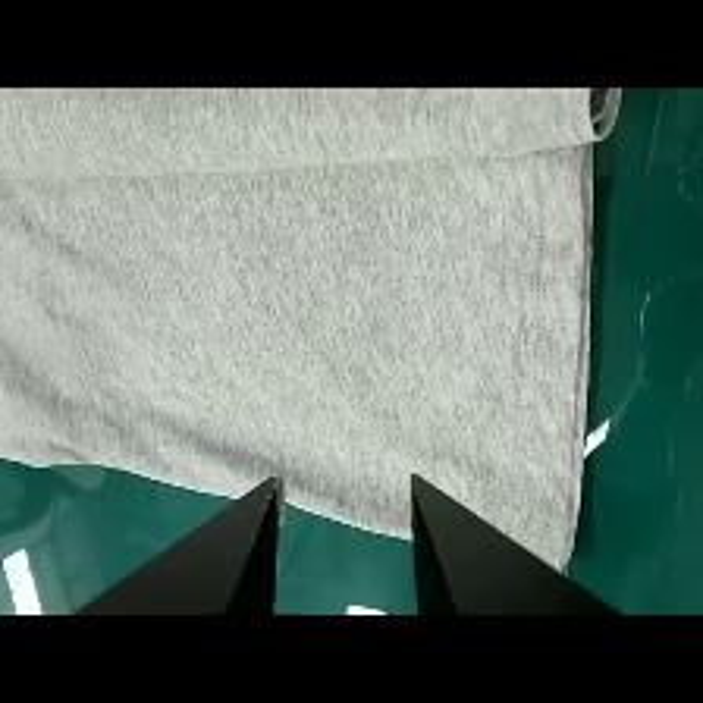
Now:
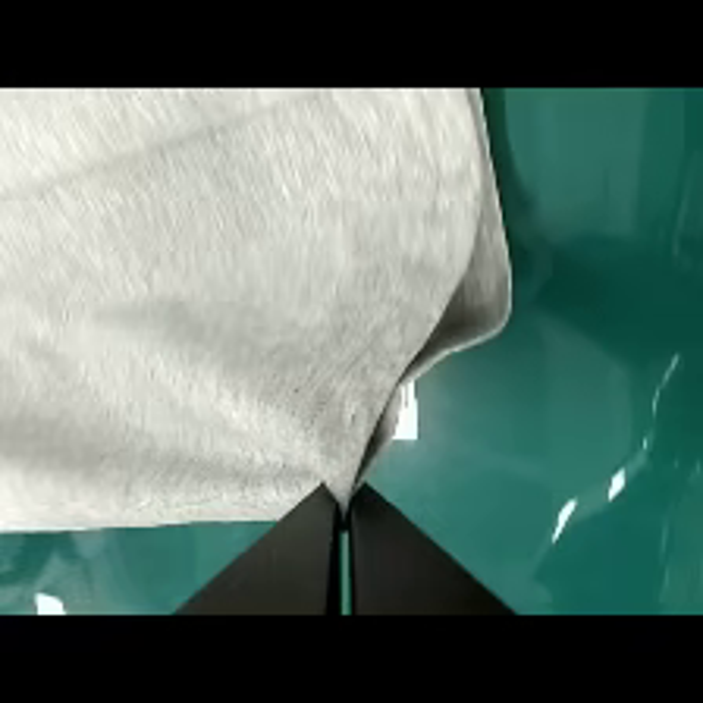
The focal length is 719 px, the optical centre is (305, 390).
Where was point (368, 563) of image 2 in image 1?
on the gripper
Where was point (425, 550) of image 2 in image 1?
on the gripper
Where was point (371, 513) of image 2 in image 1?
on the gripper
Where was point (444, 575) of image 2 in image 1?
on the gripper
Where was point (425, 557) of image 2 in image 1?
on the gripper
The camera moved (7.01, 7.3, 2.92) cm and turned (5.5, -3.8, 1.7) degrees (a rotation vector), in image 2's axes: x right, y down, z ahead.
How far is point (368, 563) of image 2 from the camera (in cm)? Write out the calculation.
Same point in image 1: it moves with the camera, so can't triangulate
Depth by eye ~ 12.2 cm
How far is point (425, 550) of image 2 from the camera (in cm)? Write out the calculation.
Same point in image 1: it moves with the camera, so can't triangulate
Depth by eye ~ 12.4 cm
